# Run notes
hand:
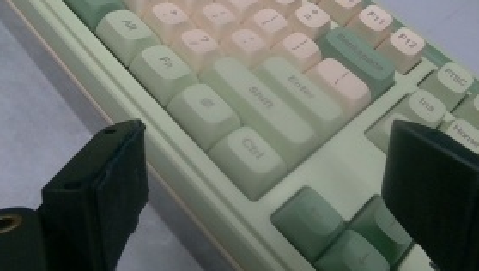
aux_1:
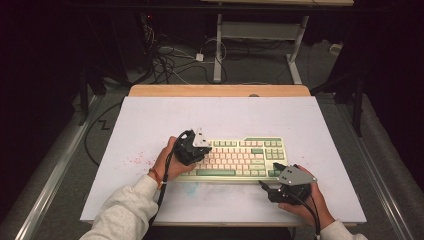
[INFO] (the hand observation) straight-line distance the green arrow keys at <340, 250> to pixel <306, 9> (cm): 11
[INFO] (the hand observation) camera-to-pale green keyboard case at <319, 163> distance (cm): 14
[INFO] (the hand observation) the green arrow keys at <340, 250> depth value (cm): 11
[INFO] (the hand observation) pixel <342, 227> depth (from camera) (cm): 12
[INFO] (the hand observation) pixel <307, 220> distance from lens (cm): 12
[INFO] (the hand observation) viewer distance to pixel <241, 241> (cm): 12
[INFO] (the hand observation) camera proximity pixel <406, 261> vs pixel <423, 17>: pixel <406, 261>
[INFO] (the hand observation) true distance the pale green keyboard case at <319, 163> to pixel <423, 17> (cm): 20
